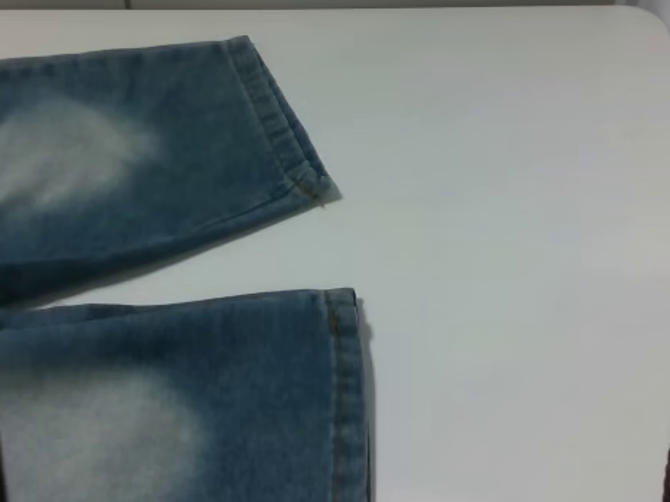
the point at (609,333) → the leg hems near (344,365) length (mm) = 152
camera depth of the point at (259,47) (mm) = 676
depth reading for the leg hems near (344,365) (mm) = 459
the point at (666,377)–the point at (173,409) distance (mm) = 261
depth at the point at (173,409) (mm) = 439
